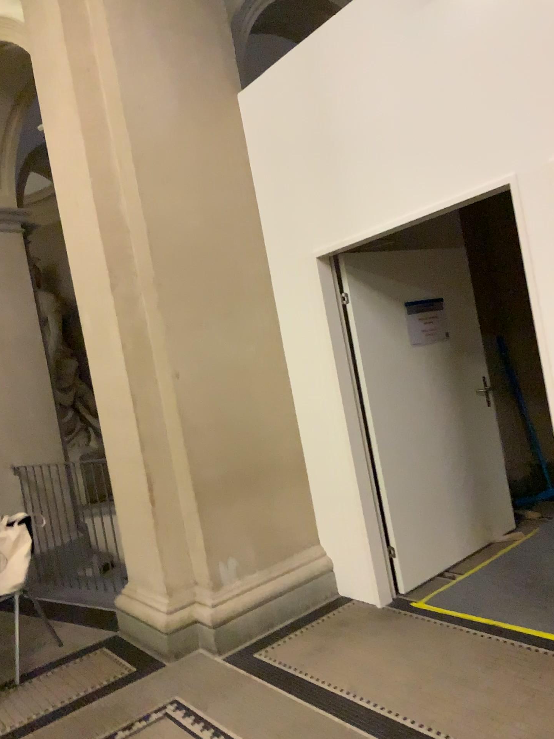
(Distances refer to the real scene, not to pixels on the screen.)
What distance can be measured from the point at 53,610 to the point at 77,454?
3.66ft

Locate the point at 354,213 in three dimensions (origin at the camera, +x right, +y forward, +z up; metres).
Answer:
(0.40, 3.17, 0.81)

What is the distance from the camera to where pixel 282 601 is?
358cm

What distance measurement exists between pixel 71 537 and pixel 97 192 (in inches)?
109

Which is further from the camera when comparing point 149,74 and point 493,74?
point 149,74

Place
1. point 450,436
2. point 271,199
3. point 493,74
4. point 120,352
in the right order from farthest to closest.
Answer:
point 450,436
point 271,199
point 120,352
point 493,74

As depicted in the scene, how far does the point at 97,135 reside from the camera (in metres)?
3.45

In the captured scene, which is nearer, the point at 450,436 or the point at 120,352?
the point at 120,352

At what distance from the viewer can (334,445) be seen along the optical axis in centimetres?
356

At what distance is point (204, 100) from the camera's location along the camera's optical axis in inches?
144

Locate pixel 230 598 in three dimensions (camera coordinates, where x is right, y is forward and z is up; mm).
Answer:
(-254, 3384, -1255)

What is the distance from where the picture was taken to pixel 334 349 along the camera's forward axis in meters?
3.50

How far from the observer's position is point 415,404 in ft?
12.8

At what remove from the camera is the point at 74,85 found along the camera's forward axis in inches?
136

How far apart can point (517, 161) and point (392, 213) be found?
0.67m

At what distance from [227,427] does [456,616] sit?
1.56 metres

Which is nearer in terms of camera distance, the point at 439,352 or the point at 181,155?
the point at 181,155

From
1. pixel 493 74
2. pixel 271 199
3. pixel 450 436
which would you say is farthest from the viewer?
pixel 450 436

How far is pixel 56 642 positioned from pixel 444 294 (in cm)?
330

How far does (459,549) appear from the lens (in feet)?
13.1

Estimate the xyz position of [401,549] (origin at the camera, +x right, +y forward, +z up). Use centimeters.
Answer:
(74, 369, -107)

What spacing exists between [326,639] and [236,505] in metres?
0.86

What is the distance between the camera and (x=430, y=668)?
2.69 m
